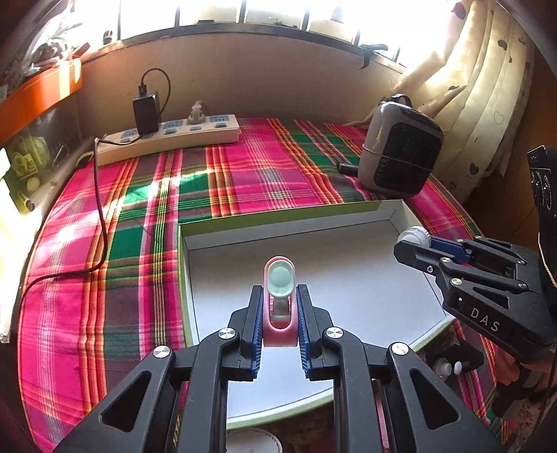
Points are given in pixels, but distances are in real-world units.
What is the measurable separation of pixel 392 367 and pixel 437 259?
10.0 cm

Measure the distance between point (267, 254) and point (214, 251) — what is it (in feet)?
0.154

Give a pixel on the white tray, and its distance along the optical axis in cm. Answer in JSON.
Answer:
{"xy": [348, 223], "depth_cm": 22.5}

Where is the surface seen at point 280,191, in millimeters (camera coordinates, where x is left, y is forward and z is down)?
(-2, 253, -54)

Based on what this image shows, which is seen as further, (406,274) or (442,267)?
(406,274)

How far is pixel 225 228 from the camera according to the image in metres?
0.175

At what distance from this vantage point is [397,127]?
0.678 feet

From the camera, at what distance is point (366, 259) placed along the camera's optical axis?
0.669ft

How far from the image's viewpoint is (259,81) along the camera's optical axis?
15.04 inches

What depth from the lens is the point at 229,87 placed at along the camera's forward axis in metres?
0.379

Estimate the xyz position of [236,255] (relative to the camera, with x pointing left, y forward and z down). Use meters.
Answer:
(0.037, 0.186, 0.016)

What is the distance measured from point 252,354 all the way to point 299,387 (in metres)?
0.085

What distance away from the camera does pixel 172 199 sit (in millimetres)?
220

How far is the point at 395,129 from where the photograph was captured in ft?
0.687

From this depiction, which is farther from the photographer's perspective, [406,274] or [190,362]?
[406,274]

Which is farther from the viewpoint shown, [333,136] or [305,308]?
[333,136]

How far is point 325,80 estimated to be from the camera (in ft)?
1.319

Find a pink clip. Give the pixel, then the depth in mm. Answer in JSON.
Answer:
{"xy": [279, 300], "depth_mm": 106}

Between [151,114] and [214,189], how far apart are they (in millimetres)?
184
